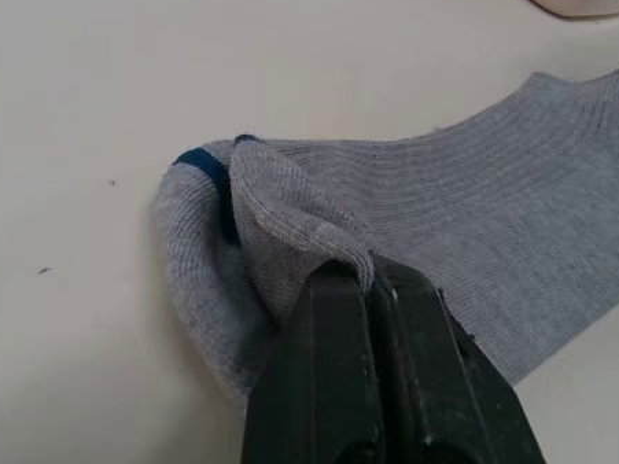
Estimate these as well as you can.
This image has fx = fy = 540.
the fabric at x=530, y=209 depth value	0.149m
pixel x=604, y=280 to the fabric at x=530, y=209 straight line	0.026m
distance from pixel x=143, y=434 to pixel x=44, y=321	0.029m
front-most of pixel x=125, y=332, pixel x=404, y=250	pixel x=125, y=332
distance pixel x=125, y=332 to pixel x=519, y=148	0.124m
pixel x=588, y=291 or pixel x=519, y=148 farther away	pixel x=519, y=148
pixel x=604, y=280 depth	0.144m
viewer distance to pixel x=44, y=321	0.103m
